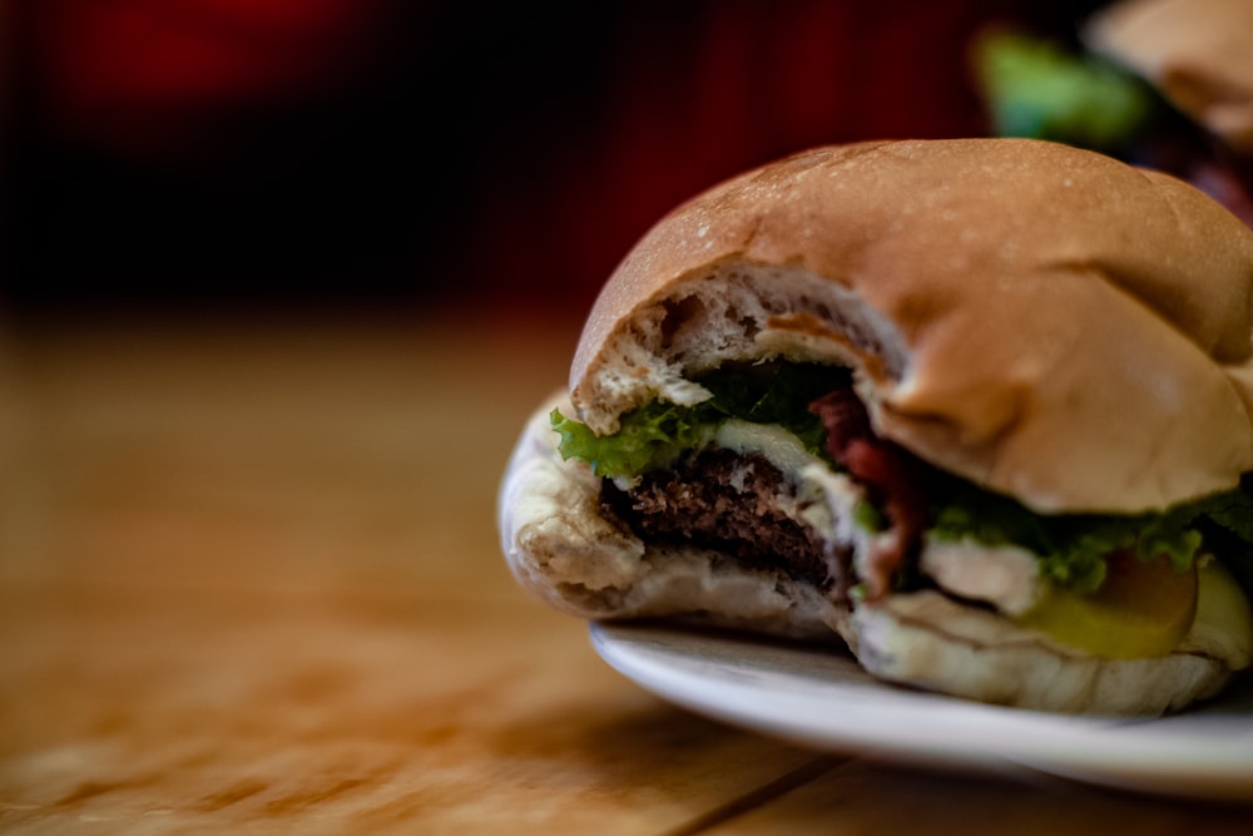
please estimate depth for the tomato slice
The tomato slice sits about 30.8 centimetres away.

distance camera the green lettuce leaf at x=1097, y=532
Looks like 29.5 centimetres.

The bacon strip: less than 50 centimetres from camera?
yep

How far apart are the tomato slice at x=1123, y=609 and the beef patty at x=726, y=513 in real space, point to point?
Approximately 6.9 centimetres.

